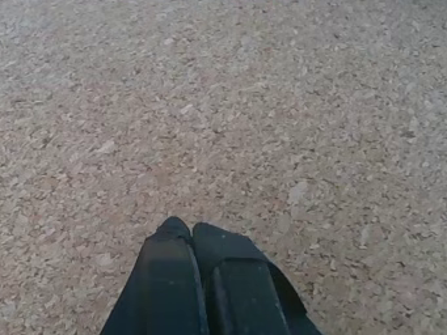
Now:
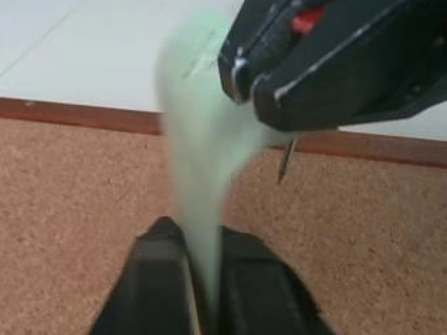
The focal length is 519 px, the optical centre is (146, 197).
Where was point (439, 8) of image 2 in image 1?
on the gripper
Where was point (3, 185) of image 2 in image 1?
out of view
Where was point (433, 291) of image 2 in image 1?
out of view
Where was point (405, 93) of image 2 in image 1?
on the gripper
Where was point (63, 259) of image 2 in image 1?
[120, 9]
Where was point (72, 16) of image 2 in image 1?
out of view
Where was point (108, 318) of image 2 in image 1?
on the gripper
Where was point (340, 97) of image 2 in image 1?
on the gripper
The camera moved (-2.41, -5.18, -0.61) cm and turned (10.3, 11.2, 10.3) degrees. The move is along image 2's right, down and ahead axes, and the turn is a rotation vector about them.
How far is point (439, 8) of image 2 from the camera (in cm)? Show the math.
Same point in image 1: it moves with the camera, so can't triangulate
Depth by eye: about 5.8 cm
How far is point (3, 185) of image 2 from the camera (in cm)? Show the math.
Same point in image 1: out of view, so can't triangulate
Depth by eye: about 23.5 cm
